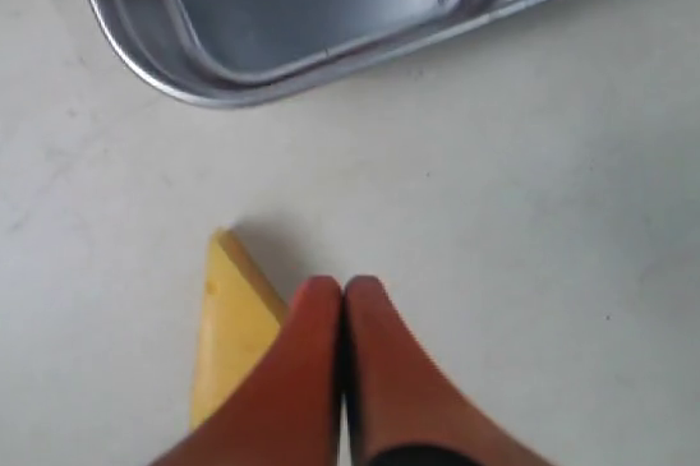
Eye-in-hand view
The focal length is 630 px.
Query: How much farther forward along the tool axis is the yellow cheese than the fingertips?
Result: 0.083 m.
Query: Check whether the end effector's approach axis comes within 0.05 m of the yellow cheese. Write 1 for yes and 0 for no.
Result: 0
